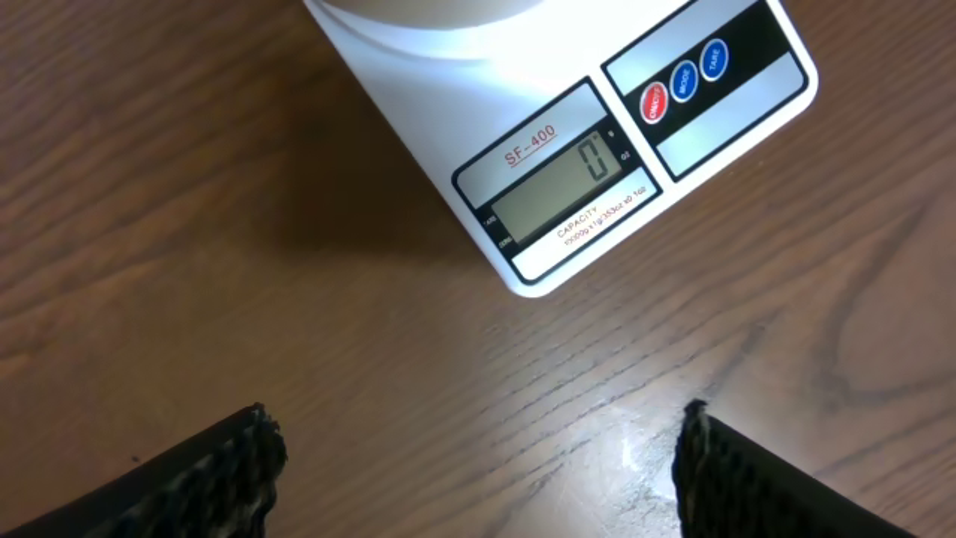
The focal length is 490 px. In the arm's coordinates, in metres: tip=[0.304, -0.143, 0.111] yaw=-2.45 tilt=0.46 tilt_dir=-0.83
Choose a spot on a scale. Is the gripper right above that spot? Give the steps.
Scale: pixel (598, 165)
Going straight down, the gripper lands at: (484, 346)
Error right in the picture ≈ 0.045 m
Error up in the picture ≈ 0.076 m
Picture right, in the arm's axes = (cos(yaw), sin(yaw)) = (cos(-2.45), sin(-2.45)) = (-0.770, -0.638)
Picture up, in the arm's axes = (-sin(yaw), cos(yaw)) = (0.638, -0.770)
Move = error right * picture right + error up * picture up = 0.045 * (-0.770, -0.638) + 0.076 * (0.638, -0.770) = (0.014, -0.087) m
Goal = tip + move = (0.304, -0.143) + (0.014, -0.087) = (0.318, -0.230) m
Length of the move = sqrt(0.014^2 + (-0.087)^2) = 0.088 m
Lined up (within 0.02 m)? 0.088 >= 0.02, so no
